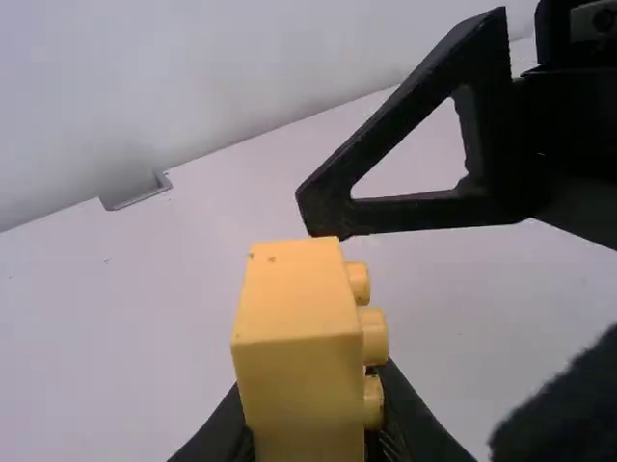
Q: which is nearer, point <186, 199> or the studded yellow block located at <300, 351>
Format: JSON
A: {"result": "studded yellow block located at <300, 351>"}
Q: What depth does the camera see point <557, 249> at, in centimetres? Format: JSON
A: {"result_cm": 35.2}
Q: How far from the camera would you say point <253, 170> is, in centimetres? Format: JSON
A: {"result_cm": 40.8}
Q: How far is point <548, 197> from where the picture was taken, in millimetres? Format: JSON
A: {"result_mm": 120}
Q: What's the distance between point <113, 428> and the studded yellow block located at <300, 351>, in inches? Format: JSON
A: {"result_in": 9.4}
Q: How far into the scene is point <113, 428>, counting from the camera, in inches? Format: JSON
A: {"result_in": 9.1}
